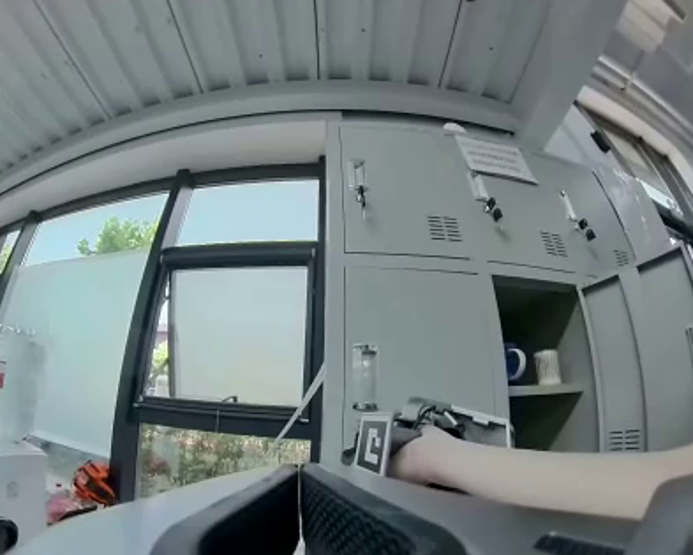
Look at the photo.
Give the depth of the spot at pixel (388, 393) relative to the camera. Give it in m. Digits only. 0.388
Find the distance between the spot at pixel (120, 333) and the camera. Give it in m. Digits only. 1.089
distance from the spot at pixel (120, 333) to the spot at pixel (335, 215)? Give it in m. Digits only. 1.349
